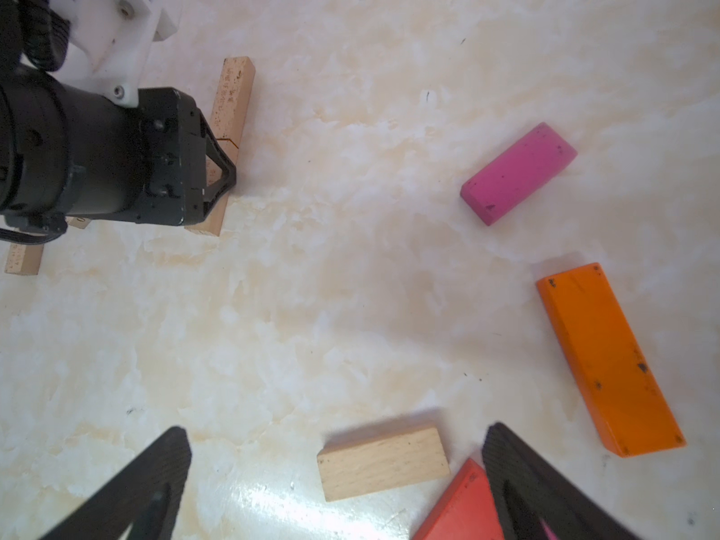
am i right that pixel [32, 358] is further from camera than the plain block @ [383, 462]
yes

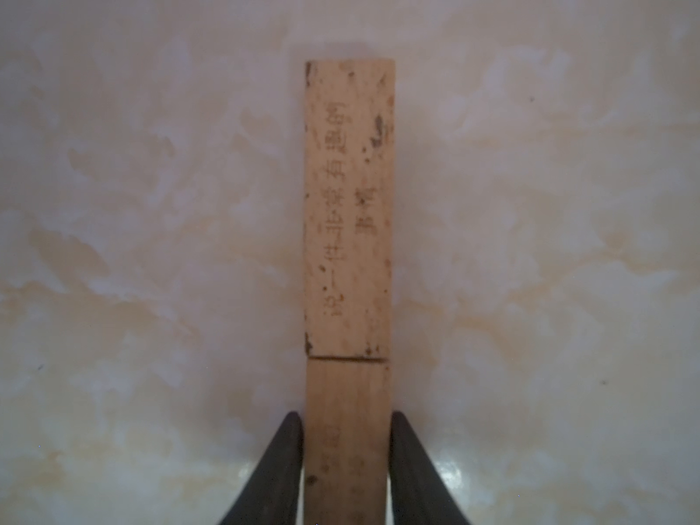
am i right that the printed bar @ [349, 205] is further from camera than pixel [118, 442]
no

